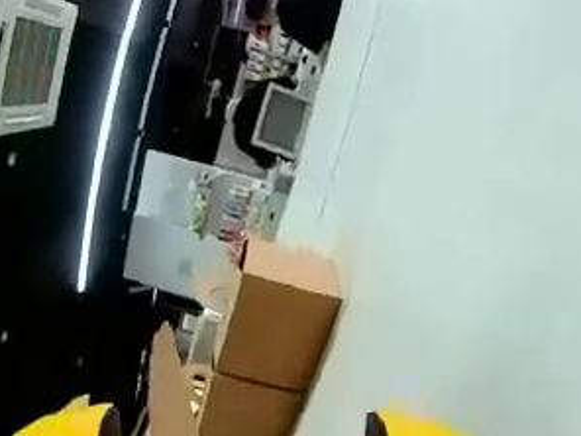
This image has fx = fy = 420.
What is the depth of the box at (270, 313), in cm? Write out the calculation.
True span ≈ 8.4 cm
Endpoints: (229, 300), (330, 332)
Span in the image = √((330 - 229)² + (332 - 300)²) = 106 px
Distance = focal length × true span / span in the image = 420 × 8.4 / 106 = 33.3 cm
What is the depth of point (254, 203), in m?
3.86
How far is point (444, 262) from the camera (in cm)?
18.5
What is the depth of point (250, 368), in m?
0.32
